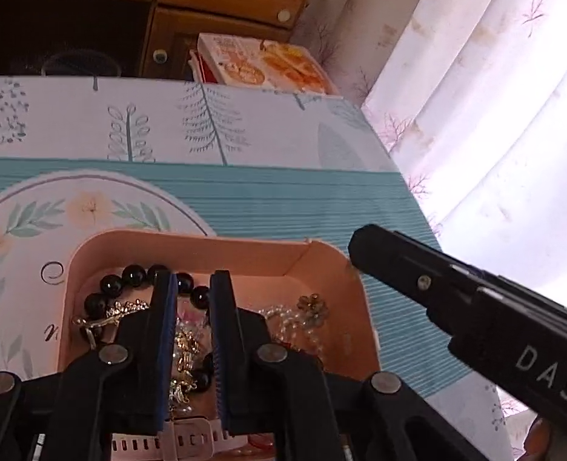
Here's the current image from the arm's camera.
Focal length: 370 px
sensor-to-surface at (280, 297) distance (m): 0.261
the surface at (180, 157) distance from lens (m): 0.295
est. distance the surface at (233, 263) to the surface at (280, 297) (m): 0.044
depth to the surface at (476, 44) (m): 0.422
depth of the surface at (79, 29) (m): 0.685
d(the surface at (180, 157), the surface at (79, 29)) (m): 0.682
